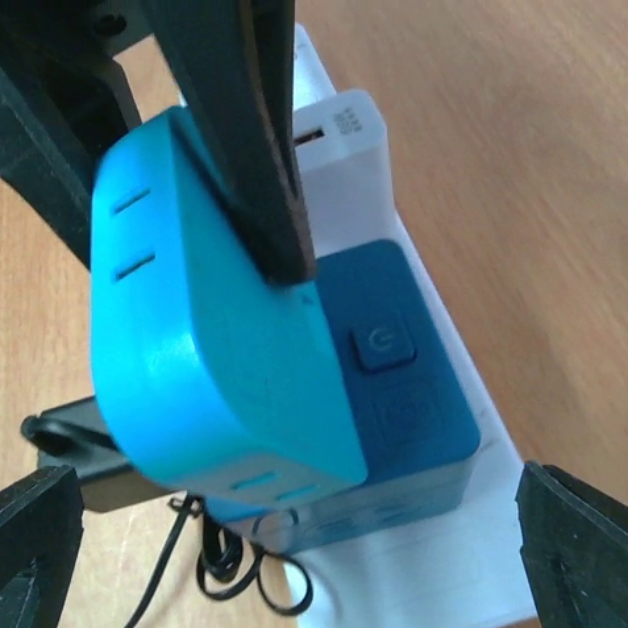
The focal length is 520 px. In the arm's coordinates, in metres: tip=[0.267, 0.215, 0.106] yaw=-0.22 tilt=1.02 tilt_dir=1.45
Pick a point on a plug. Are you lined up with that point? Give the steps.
Plug: at (220, 342)
Going straight down, the gripper lands at: (297, 495)
Gap right in the picture: about -0.003 m
Gap up in the picture: about 0.009 m
Picture right, in the arm's axes = (cos(yaw), sin(yaw)) = (cos(-0.22), sin(-0.22)) = (0.976, -0.218)
Picture up, in the arm's axes = (-sin(yaw), cos(yaw)) = (0.218, 0.976)
Move = gap right * picture right + gap up * picture up = -0.003 * (0.976, -0.218) + 0.009 * (0.218, 0.976) = (-0.001, 0.009) m
New position = tip + move = (0.267, 0.215) + (-0.001, 0.009) = (0.266, 0.224) m
Length of the move = sqrt((-0.001)^2 + 0.009^2) = 0.009 m
Lined up (within 0.02 m)? 0.009 < 0.02, so yes
